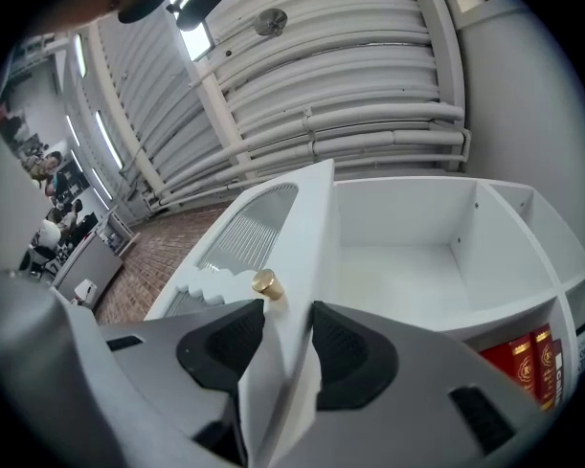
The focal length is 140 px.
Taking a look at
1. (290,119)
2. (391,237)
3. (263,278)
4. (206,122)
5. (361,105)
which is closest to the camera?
(263,278)

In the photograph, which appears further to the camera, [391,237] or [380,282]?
[391,237]

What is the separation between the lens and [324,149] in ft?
2.664

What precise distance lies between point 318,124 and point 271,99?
650 mm

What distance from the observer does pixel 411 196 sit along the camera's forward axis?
30.6 centimetres

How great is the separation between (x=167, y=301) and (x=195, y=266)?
0.259 ft

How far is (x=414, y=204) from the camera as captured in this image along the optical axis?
0.315 meters

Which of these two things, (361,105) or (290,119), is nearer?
(361,105)

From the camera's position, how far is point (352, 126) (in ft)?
3.157

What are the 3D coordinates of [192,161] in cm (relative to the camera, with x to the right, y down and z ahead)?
(-132.7, -97.2, 156.9)

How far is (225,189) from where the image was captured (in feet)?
4.121

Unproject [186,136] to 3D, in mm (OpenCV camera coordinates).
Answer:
(-1305, -1204, 1320)

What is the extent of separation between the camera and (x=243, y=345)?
0.079m

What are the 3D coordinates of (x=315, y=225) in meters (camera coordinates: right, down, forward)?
(0.025, -0.009, 0.154)

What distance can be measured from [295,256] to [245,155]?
1.518 m

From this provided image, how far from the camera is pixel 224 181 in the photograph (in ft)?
3.979

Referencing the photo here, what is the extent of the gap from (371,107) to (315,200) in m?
0.847

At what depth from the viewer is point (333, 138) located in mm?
1071

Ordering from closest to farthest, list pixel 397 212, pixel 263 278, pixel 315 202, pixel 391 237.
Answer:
pixel 263 278
pixel 315 202
pixel 397 212
pixel 391 237

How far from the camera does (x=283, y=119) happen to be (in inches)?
41.71

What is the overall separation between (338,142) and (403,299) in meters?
0.857

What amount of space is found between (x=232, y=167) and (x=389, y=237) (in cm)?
121.9

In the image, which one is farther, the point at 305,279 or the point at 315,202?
the point at 315,202
